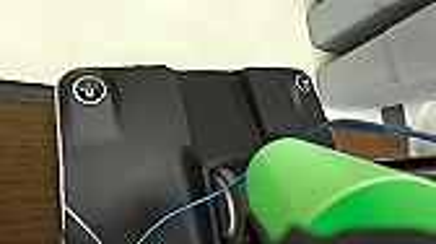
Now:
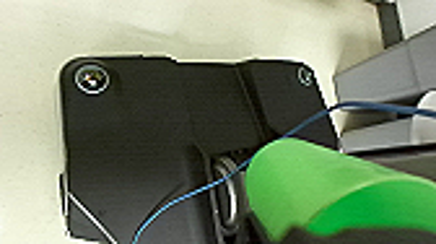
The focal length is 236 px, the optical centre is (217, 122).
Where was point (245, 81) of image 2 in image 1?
[242, 89]
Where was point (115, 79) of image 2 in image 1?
[112, 89]
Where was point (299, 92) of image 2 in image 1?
[297, 99]
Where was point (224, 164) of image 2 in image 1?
[223, 176]
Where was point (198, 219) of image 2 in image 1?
[197, 230]
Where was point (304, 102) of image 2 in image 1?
[302, 109]
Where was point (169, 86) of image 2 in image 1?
[167, 96]
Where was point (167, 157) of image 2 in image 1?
[165, 167]
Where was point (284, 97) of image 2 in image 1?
[281, 104]
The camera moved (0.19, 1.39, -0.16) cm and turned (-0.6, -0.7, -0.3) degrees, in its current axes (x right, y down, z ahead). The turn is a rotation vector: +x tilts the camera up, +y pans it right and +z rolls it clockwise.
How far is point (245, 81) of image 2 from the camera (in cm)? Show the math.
In image 1: (242, 89)
Lens distortion: small
Corrected for the turn = (242, 89) rotated by (0.6, 0.7, 0.3) degrees = (245, 87)
Shift in y = 87 - 81 = 6 px, too small to triangulate
Depth by eye: about 60.6 cm
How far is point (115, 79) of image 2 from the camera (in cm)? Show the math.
In image 1: (112, 89)
Lens distortion: small
Corrected for the turn = (112, 89) rotated by (0.6, 0.7, 0.3) degrees = (115, 86)
Shift in y = 86 - 79 = 7 px, too small to triangulate
Depth by eye: about 44.2 cm
